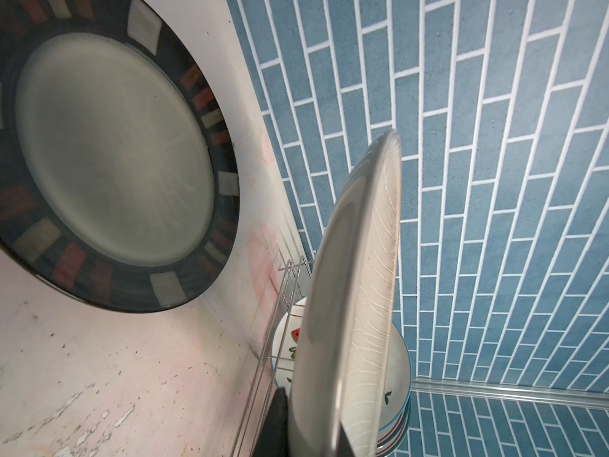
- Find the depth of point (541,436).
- It's 69.5 cm away.
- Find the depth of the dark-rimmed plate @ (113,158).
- It's 18.8 cm away.
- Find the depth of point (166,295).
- It's 20.0 cm away.
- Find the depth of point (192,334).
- It's 25.1 cm away.
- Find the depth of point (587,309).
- It's 56.7 cm away.
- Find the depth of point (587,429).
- It's 68.3 cm away.
